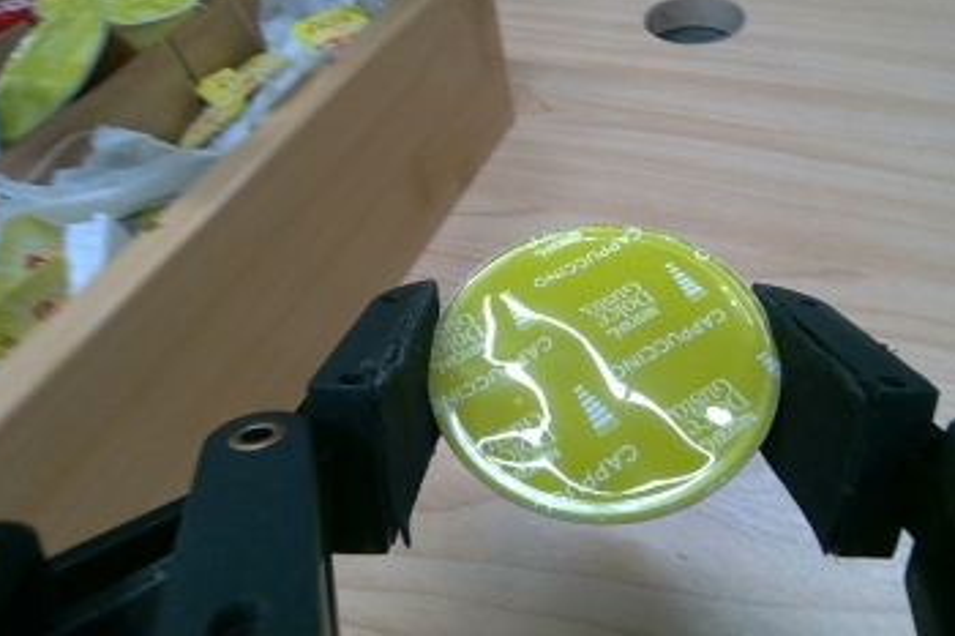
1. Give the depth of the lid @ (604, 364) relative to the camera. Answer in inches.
That's 3.1 inches.
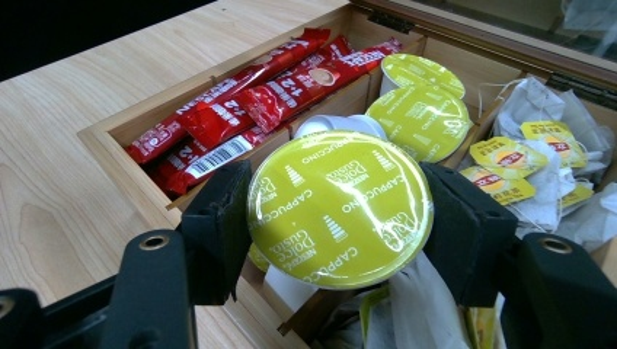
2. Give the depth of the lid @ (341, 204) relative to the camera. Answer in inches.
That's 3.1 inches.
